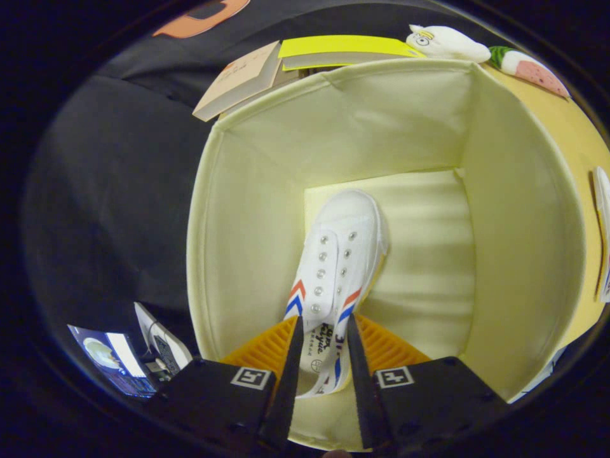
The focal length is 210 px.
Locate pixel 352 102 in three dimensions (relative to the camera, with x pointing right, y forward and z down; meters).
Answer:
(0.028, 0.105, -0.094)

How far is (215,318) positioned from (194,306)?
0.059 feet

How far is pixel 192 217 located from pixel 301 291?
10.9 cm

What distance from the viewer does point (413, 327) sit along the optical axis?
0.166 metres

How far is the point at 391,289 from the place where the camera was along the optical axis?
185 mm

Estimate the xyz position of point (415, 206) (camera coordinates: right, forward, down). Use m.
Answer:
(0.110, 0.183, -0.027)

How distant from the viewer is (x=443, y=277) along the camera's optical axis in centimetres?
16.0

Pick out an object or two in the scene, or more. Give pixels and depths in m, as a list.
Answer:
- open cream fabric storage box [245, 222]: 0.154 m
- white canvas sneaker [338, 254]: 0.162 m

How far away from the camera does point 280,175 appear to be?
19.4cm

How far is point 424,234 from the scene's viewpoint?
17.6 centimetres

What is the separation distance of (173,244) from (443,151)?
35.08 inches

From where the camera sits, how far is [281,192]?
194mm

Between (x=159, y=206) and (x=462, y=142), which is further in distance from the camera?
(x=159, y=206)

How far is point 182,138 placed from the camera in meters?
0.654

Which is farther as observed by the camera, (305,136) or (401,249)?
(401,249)

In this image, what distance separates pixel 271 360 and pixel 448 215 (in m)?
0.201

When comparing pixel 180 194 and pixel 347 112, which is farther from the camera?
pixel 180 194

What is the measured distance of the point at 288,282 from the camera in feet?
0.621
